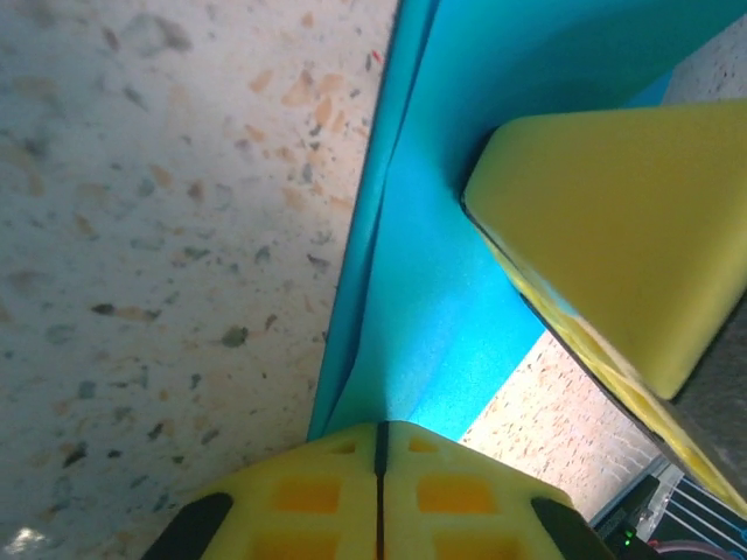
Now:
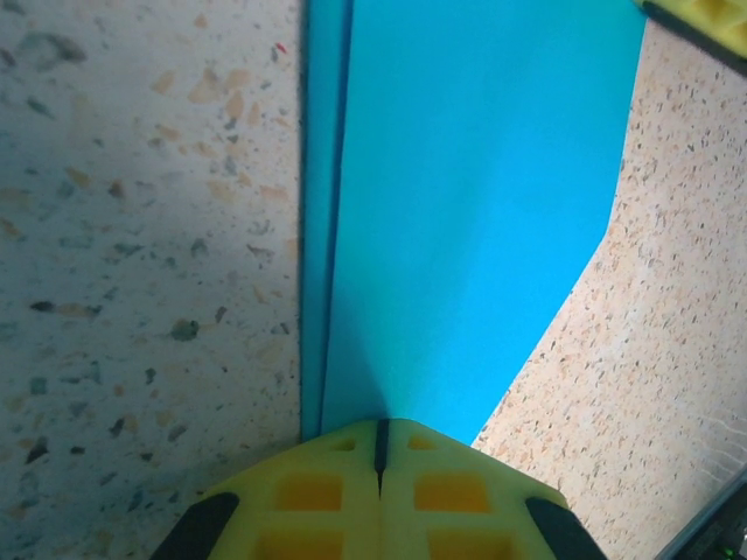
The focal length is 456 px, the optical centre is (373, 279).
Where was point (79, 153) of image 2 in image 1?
[166, 149]
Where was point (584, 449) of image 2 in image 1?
[541, 448]
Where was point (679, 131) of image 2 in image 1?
hidden
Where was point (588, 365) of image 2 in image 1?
[561, 375]
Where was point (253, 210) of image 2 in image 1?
[319, 220]
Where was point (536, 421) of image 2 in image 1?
[511, 424]
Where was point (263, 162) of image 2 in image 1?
[337, 172]
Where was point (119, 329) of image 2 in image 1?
[174, 334]
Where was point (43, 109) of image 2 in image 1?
[138, 99]
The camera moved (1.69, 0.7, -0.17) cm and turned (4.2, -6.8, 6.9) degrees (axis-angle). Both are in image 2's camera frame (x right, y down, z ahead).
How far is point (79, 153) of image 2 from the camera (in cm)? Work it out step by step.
In image 1: (166, 149)
Lens distortion: small
Corrected for the turn = (166, 149) rotated by (-4.2, 6.8, -6.9) degrees = (220, 210)
Disparity in x = 220 − 79 = 141 px
Pixels from centre = 220 − 373 = -153 px
Depth = (focal length × move right − pixels from centre × move ahead) ÷ disparity = (456 × 1.69 − (-153) × (-0.17)) ÷ 141 = (770.64 − 26.01) ÷ 141 = 744.63 ÷ 141 = 5.3 cm
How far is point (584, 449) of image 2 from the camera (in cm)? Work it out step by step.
In image 1: (541, 448)
Lens distortion: small
Corrected for the turn = (541, 448) rotated by (-4.2, 6.8, -6.9) degrees = (635, 471)
Disparity in x = 635 − 584 = 51 px
Pixels from centre = 635 − 373 = 262 px
Depth = (focal length × move right − pixels from centre × move ahead) ÷ disparity = (456 × 1.69 − 262 × (-0.17)) ÷ 51 = (770.64 − (-44.54)) ÷ 51 = 815.18 ÷ 51 = 16.0 cm
